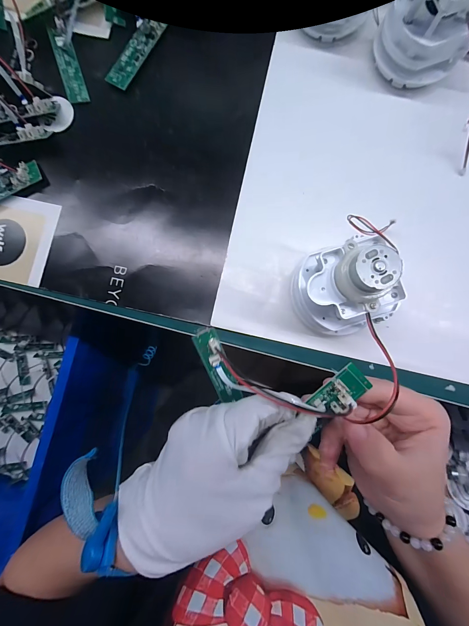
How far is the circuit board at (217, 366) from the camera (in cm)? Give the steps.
Edge pixels: (201, 330), (234, 401)
Physical size ≈ 5.9 cm
Apparent size = √((234 − 201)² + (401 − 330)²) = 78 px
Focal length ≈ 270 px
Depth = focal length × physical size ÷ apparent size = 270 × 5.9 ÷ 78 = 20.4 cm
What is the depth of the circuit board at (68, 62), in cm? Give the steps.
Edge pixels: (52, 29), (75, 104)
Physical size ≈ 7.3 cm
Apparent size = √((75 − 52)² + (104 − 29)²) = 78 px
Depth = focal length × physical size ÷ apparent size = 270 × 7.3 ÷ 78 = 25.3 cm
